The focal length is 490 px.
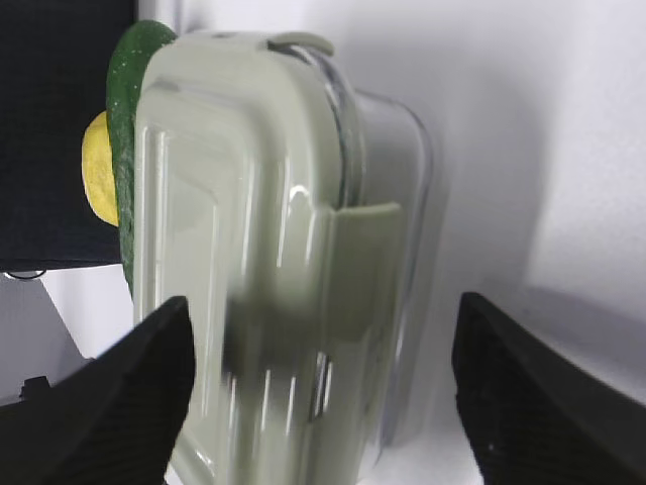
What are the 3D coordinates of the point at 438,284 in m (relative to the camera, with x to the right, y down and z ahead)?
(0.035, 0.019, 0.154)

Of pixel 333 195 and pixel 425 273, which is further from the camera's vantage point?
pixel 425 273

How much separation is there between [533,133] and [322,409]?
87 mm

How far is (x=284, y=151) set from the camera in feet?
0.354

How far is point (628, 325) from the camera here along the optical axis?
0.367 feet

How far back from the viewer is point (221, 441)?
0.133 m

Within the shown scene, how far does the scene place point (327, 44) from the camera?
6.98 inches

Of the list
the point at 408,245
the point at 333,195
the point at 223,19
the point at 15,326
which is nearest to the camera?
the point at 333,195

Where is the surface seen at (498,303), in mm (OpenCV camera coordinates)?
(48, 22, 138)

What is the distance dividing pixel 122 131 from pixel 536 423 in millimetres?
216

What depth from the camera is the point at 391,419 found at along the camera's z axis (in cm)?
17.1

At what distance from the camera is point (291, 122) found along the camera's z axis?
0.349 ft

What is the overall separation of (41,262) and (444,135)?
29.9 cm

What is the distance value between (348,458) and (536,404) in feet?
0.228

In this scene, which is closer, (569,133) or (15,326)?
(569,133)

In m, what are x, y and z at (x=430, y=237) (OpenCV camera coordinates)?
(0.033, 0.004, 0.155)

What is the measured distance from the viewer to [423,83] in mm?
153

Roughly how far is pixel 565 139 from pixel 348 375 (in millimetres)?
78

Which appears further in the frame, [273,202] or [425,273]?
[425,273]

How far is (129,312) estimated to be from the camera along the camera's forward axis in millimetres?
393

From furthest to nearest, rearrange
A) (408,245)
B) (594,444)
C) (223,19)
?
1. (223,19)
2. (408,245)
3. (594,444)

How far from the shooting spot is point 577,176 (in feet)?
0.389

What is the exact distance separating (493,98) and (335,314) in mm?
73
